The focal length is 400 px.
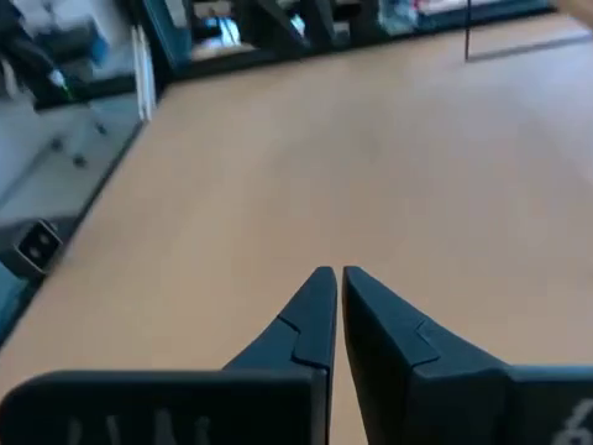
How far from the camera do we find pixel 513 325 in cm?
27.9

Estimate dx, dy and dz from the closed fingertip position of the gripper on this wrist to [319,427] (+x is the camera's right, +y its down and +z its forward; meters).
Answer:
(-0.012, 0.000, -0.072)

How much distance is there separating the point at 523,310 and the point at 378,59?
0.472m

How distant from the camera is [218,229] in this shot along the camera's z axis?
418mm

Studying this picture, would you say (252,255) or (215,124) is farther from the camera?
(215,124)

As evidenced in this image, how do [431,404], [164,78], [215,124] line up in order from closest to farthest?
[431,404]
[215,124]
[164,78]

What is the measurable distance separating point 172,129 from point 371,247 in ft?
1.271

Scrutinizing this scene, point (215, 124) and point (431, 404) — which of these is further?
point (215, 124)

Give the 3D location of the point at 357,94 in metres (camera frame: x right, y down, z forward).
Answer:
(0.086, -0.180, 0.565)

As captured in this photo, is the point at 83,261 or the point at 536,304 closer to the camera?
the point at 536,304

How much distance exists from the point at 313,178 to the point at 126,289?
220mm

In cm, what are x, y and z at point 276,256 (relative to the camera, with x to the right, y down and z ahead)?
(-1.9, 3.1, 37.4)

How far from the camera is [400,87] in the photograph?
0.555 metres

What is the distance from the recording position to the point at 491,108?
18.72 inches

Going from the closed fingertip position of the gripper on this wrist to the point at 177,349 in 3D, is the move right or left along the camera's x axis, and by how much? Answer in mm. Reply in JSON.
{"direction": "left", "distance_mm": 108}

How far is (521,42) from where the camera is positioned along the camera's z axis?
57.8 centimetres

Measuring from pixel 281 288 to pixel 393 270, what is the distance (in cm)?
9.6

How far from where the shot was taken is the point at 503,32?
2.013 feet

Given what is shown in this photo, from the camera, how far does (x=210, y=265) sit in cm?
38.3

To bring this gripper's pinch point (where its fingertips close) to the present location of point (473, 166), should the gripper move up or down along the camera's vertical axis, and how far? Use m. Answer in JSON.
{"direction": "up", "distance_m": 0.077}

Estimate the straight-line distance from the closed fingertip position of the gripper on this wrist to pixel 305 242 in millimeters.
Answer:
270

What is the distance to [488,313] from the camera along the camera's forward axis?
29.0 cm

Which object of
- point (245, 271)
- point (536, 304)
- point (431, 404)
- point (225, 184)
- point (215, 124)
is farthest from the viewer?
point (215, 124)

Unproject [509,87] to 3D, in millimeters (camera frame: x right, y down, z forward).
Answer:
(270, -171, 498)

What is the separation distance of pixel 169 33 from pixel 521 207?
0.631 m

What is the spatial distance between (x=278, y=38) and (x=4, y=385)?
373mm

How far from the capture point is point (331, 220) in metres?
0.393
